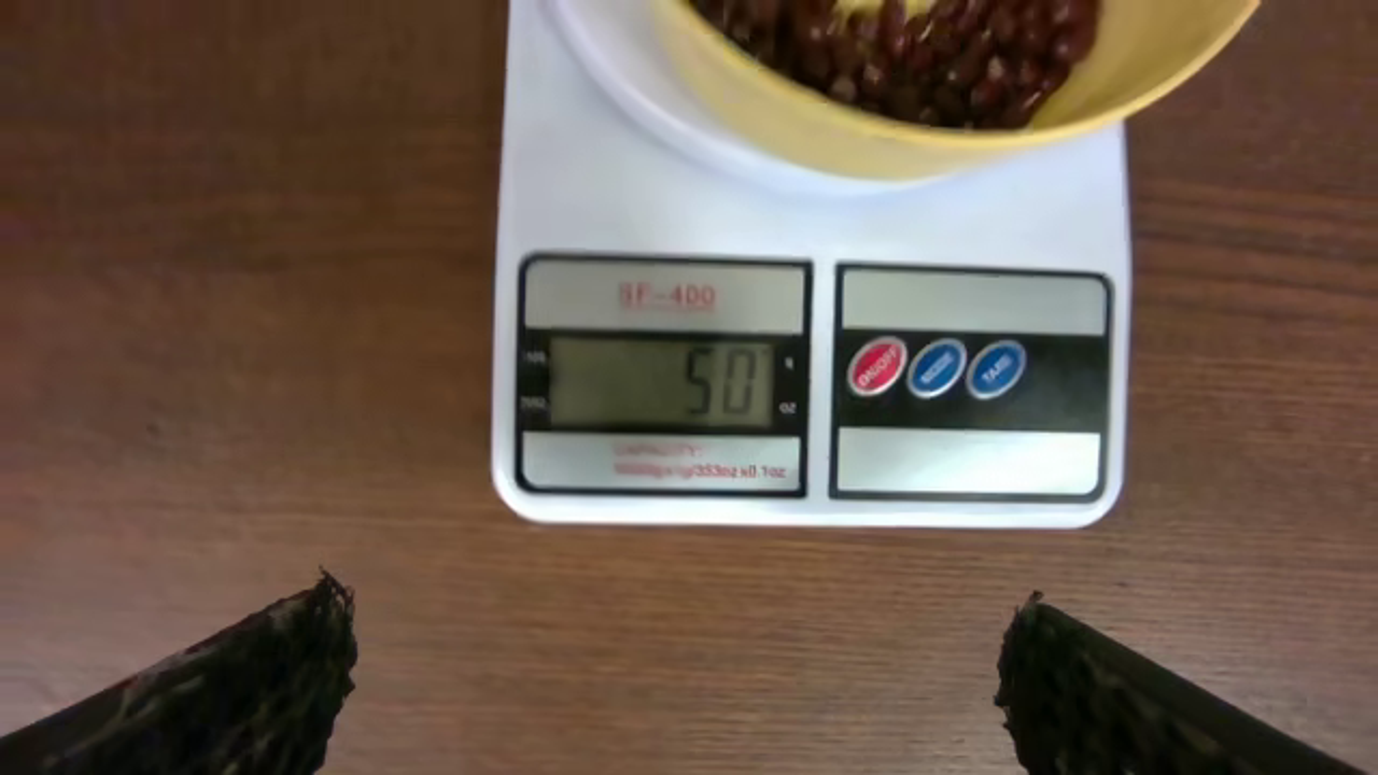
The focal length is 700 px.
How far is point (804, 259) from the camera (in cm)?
16.5
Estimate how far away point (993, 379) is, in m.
0.167
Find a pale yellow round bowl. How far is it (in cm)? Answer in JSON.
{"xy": [1165, 35], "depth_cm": 12.2}
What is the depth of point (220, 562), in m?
0.172
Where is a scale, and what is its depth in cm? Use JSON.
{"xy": [810, 347], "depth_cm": 16.5}
